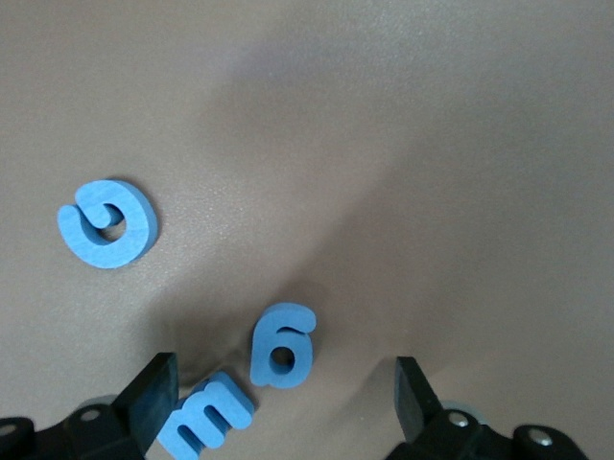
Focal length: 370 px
Q: For alignment with the small blue letter at pixel (216, 406), would you move the gripper left or right?
A: left
Q: Looking at the wrist camera feed, what's the up/down separation between the small blue letter at pixel (216, 406) and the gripper's pointing line? I need it in mm.
A: down 4
Q: Tell me the distance between the camera and the small blue letter at pixel (216, 406). I need it in mm.
A: 146
